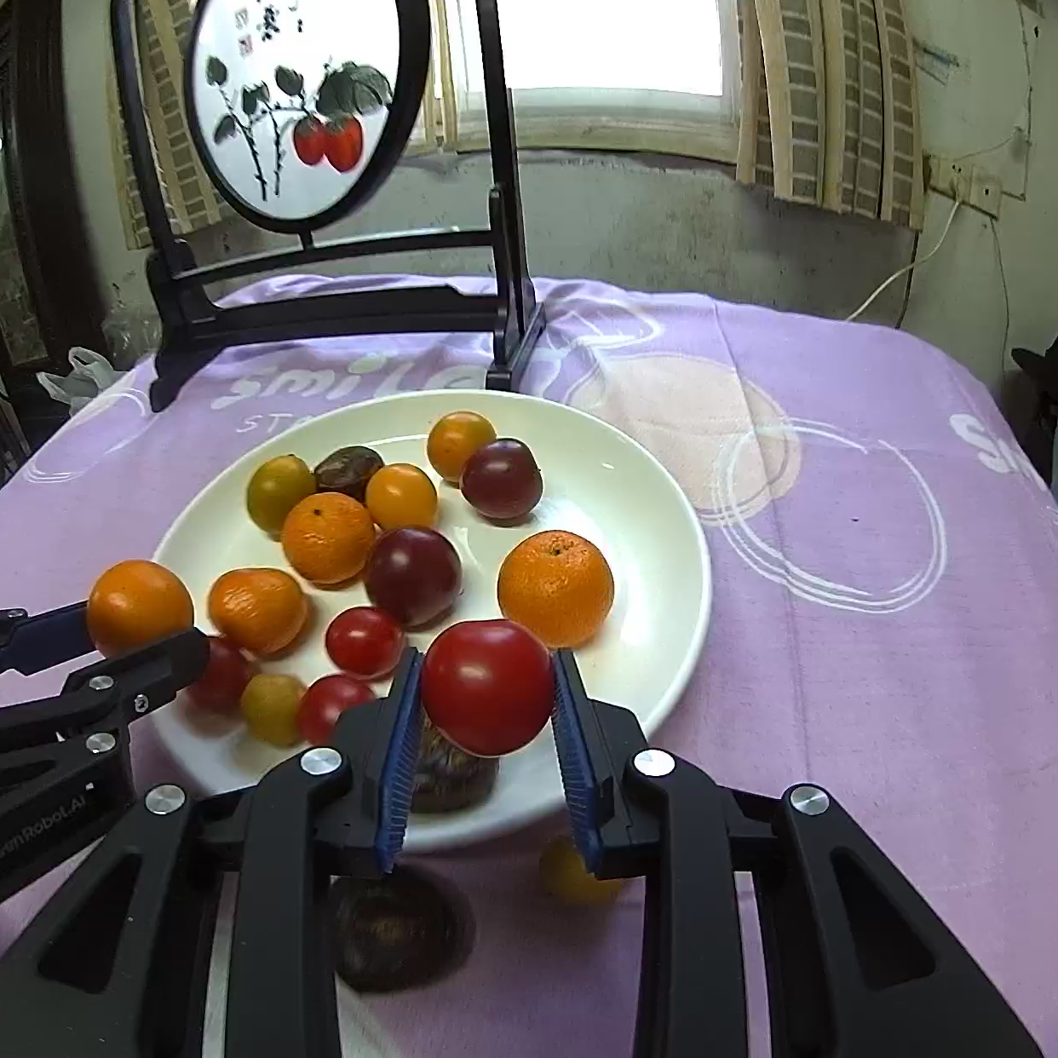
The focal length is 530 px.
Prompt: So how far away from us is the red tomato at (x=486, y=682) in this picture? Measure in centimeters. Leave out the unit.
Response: 10.3

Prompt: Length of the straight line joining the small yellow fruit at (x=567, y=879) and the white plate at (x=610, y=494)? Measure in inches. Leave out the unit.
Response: 7.0

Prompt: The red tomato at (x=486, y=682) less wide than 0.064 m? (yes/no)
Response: yes

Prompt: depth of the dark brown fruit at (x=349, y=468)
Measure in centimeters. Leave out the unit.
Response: 26.9

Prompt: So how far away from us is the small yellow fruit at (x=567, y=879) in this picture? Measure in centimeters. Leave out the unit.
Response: 13.2

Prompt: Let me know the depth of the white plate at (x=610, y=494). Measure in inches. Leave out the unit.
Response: 10.0

